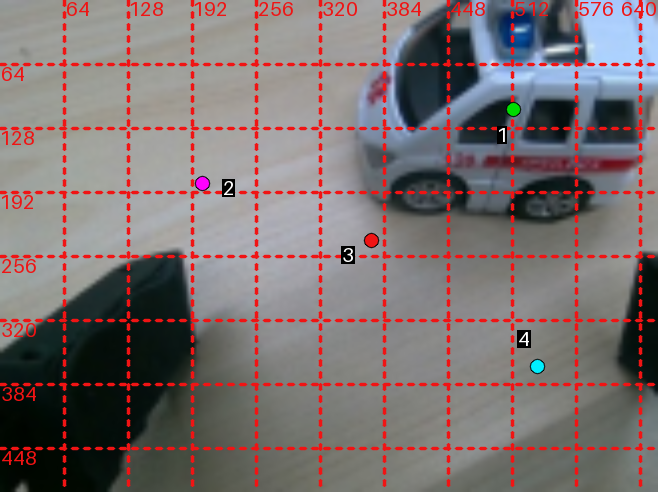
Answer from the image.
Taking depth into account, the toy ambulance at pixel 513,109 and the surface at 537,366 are 53 mm apart.
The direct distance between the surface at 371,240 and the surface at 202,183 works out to 47 mm.
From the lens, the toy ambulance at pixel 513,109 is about 81 mm away.
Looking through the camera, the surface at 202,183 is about 119 mm away.
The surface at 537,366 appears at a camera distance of 91 mm.
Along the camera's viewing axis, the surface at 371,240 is 108 mm out.
